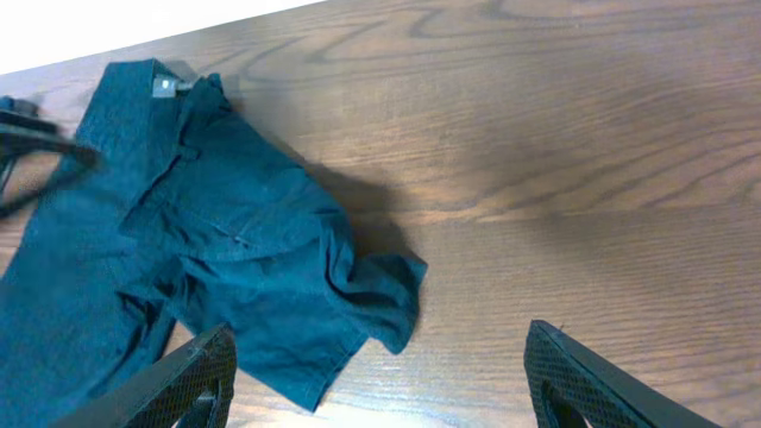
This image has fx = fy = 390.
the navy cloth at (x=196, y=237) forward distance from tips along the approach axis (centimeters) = 27.3
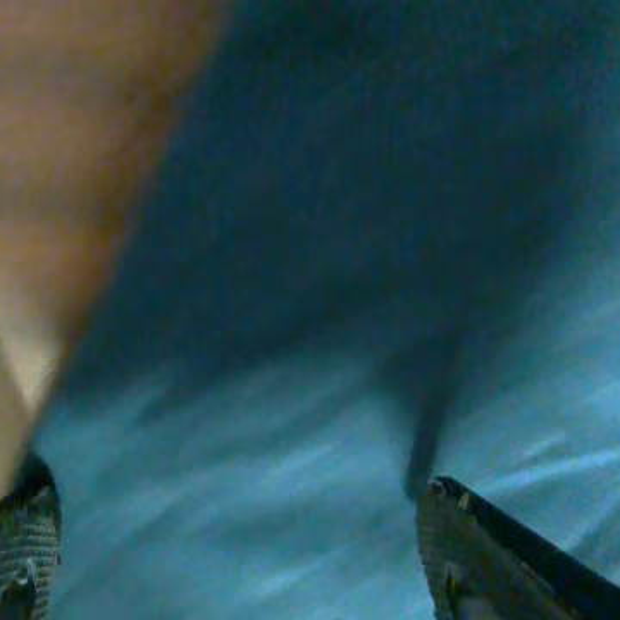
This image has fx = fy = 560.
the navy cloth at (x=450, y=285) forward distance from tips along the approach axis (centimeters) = 1.0
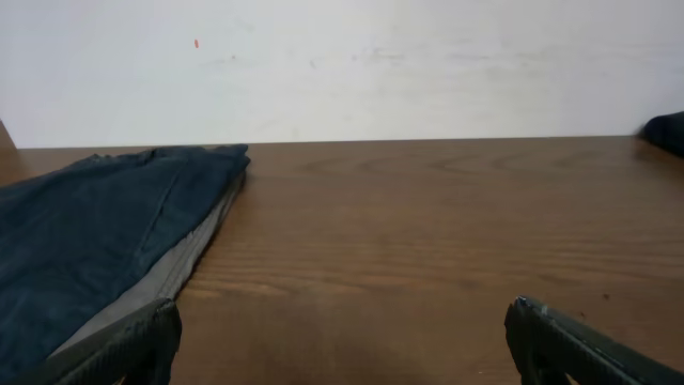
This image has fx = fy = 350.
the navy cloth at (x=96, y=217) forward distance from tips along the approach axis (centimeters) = 21.6
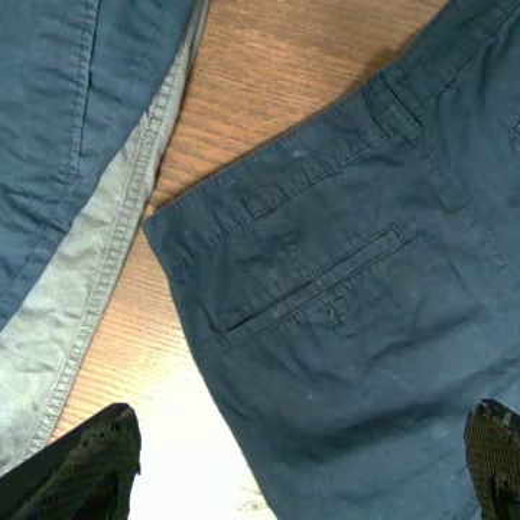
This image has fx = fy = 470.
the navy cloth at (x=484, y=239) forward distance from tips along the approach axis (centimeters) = 23.7
